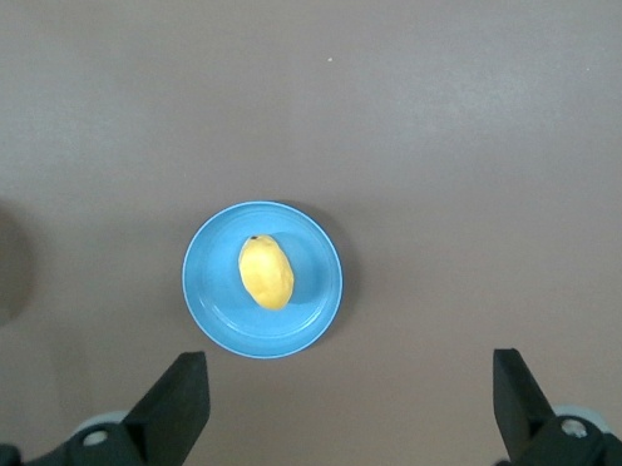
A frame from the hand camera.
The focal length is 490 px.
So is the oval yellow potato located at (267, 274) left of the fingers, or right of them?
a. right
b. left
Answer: b
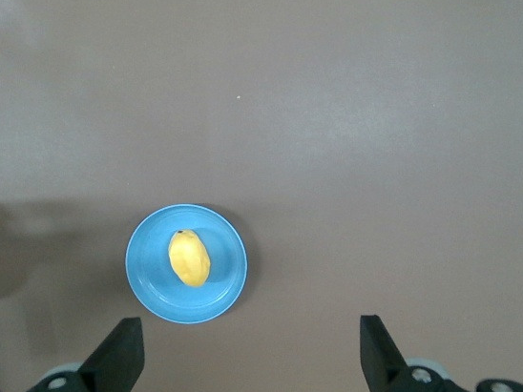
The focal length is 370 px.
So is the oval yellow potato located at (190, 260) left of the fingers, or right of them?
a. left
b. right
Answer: a
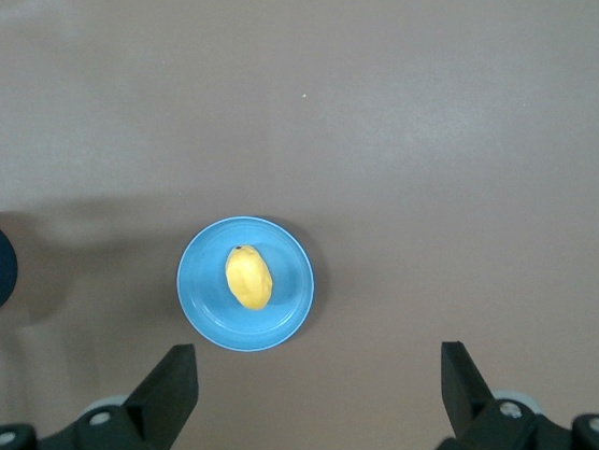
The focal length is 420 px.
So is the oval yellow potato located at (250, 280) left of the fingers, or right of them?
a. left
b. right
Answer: a
